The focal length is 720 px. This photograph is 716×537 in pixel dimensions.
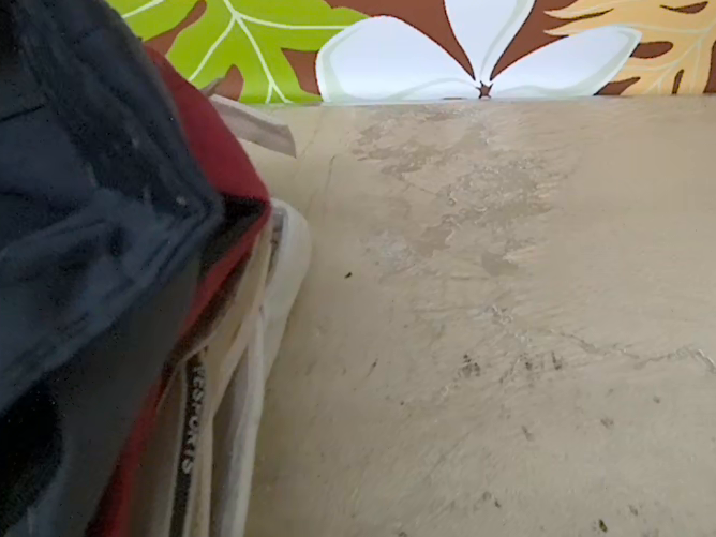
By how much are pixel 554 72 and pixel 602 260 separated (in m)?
0.214

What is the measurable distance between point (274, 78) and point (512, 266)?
250mm

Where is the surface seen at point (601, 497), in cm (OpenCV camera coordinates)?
(8.4, 7.2, 23.9)

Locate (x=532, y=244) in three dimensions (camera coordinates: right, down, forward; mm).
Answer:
(88, -11, 347)

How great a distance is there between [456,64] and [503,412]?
0.971ft

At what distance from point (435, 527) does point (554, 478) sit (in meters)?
0.044

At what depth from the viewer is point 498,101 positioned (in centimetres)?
46.6

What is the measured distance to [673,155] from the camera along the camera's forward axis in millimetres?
403

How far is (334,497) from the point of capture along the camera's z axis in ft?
0.828

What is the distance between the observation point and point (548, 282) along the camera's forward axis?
0.324 m

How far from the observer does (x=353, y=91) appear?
51.5 cm

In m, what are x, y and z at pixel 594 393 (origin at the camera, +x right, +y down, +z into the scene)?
(0.093, 0.045, 0.272)

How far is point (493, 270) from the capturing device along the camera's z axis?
334 mm

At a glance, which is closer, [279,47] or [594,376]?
[594,376]

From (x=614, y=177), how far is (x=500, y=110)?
98 millimetres

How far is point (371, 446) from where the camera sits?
0.266m

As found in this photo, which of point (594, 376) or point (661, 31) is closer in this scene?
point (594, 376)

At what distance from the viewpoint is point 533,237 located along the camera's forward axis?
0.351 m

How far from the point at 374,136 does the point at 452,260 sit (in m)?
0.123

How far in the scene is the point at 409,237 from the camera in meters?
0.358
